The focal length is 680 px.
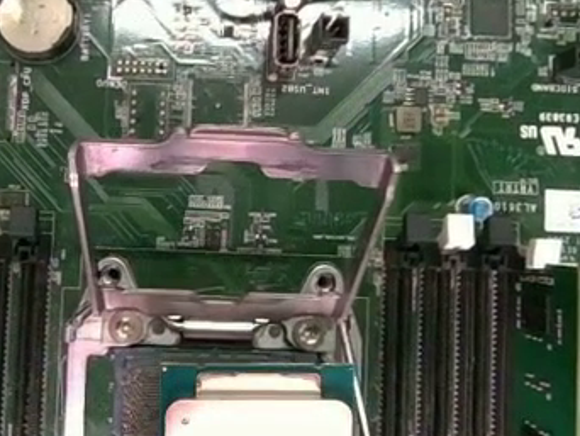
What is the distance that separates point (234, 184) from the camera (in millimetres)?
178

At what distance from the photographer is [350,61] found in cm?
18.4

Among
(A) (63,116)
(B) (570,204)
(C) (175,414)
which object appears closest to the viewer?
(C) (175,414)

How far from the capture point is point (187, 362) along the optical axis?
0.159 metres

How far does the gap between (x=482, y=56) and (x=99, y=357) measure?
0.131 m

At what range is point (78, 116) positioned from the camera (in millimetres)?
172

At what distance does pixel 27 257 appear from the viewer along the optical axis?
164mm

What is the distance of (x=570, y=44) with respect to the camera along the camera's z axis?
19.3 cm

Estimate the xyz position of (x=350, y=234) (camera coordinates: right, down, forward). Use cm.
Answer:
(1.6, 0.4, 18.3)

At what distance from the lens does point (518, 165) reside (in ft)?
0.624

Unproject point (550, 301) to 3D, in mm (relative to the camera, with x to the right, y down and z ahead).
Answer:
(61, 19, 166)

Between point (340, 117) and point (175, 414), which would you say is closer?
point (175, 414)

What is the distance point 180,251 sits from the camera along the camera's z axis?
0.577 feet

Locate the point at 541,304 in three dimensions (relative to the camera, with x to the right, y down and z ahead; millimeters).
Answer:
(60, 21, 169)

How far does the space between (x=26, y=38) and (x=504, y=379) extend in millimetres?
152

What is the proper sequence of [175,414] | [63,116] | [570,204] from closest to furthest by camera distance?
[175,414] < [63,116] < [570,204]

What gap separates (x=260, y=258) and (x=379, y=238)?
32mm

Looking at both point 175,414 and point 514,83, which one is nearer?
point 175,414

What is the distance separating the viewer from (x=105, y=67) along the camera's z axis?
0.174 meters

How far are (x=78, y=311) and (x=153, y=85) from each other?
6.2cm

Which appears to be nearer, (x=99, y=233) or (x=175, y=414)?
(x=175, y=414)

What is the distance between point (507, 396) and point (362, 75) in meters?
0.092

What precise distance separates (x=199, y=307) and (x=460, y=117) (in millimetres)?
87
